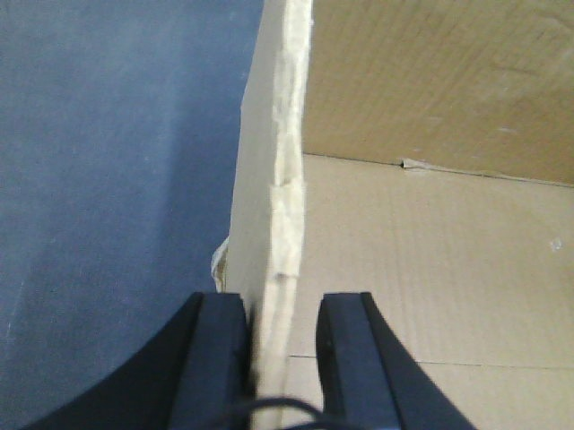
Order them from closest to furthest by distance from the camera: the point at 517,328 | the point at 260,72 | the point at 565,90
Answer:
1. the point at 260,72
2. the point at 565,90
3. the point at 517,328

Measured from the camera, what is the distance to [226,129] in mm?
623

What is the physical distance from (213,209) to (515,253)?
1.078 ft

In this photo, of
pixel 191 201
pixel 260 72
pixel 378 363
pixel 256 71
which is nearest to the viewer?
pixel 378 363

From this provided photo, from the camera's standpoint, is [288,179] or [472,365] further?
[472,365]

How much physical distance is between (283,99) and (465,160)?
0.967 ft

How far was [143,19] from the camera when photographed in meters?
0.60

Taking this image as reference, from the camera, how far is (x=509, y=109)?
0.30m

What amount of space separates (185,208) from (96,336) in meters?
0.16

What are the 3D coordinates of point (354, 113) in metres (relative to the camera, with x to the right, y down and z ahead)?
(0.053, -0.055, 0.300)

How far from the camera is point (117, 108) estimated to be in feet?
1.69

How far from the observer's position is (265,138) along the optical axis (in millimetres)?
108

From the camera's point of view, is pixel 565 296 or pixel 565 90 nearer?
pixel 565 90

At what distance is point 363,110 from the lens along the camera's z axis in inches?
11.69

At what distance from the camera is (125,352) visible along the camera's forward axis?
1.577 ft

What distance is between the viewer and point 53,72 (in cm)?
55.9

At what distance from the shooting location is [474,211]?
35.0 cm

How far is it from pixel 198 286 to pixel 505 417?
331mm

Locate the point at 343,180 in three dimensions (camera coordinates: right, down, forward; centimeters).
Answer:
(5.0, -1.1, 33.8)

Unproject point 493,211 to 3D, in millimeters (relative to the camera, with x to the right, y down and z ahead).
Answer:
(172, 13, 353)

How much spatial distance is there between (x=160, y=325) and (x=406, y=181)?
0.31 metres

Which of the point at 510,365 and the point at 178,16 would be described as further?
the point at 178,16

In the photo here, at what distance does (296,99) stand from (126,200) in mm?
413
